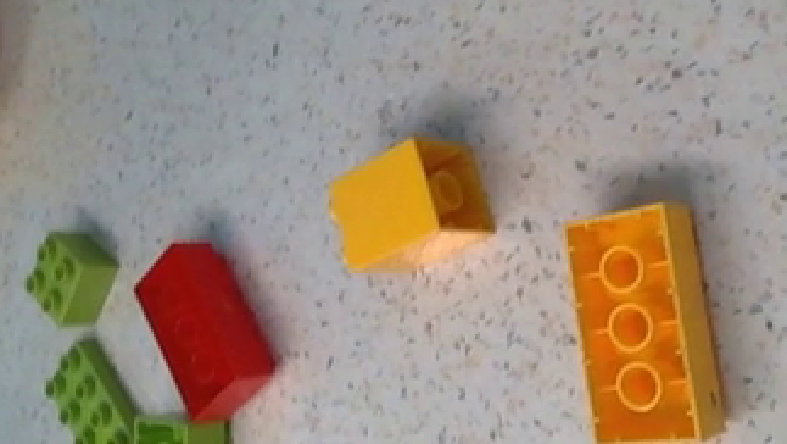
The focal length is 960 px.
**Is the yellow brick @ (410,201)'s center x pixel coordinate less than the orange brick @ (642,325)'s?**
yes

**In a horizontally flipped copy of this photo, which side would the yellow brick @ (410,201) be on compared with the orange brick @ (642,325), left or right?**
right

